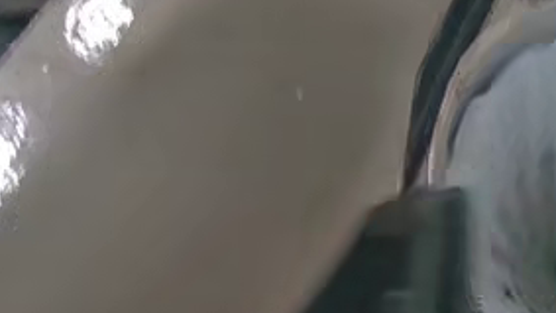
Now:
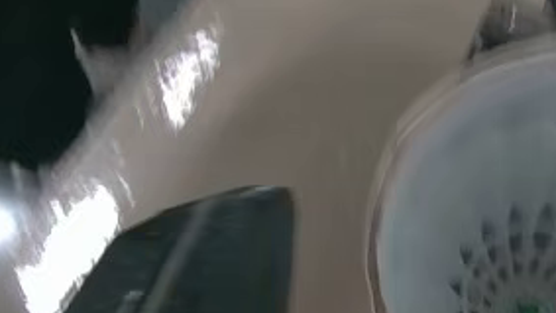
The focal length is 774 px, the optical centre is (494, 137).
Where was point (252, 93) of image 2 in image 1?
[187, 20]
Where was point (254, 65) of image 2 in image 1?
out of view
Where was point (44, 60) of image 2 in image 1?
out of view
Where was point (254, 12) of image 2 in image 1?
out of view
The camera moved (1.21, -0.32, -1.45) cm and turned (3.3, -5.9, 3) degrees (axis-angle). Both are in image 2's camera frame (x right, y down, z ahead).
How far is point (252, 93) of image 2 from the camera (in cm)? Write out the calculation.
Match in image 1: (187, 20)
Lens distortion: small
Corrected for the turn = (187, 20) rotated by (-3.3, 5.9, -3) degrees = (273, 82)
Disparity in x = 273 - 252 = 21 px
Pixels from centre = 273 - 494 = -221 px
Depth = (focal length * move right - pixels from centre * move ahead) / disparity = (774 * 1.21 - (-221) * (-1.45)) / 21 = (936.54 - 320.45) / 21 = 616.09 / 21 = 29.3 cm
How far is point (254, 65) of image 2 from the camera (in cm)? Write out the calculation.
Match in image 1: out of view, so can't triangulate
Depth: about 31.1 cm
